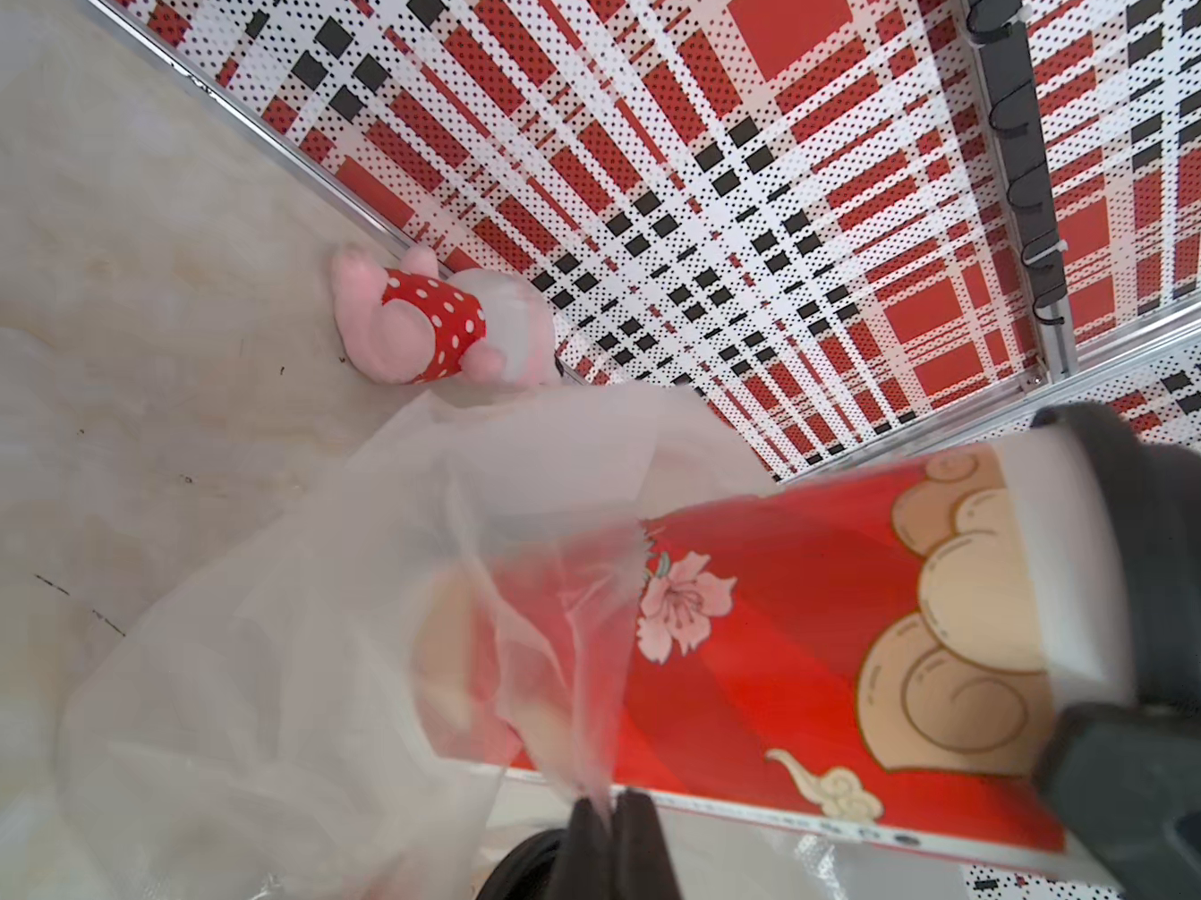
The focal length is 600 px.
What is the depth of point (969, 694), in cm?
10.0
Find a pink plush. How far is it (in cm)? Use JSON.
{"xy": [423, 326], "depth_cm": 38.3}
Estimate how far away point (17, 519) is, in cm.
24.7
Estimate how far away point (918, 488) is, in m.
0.12
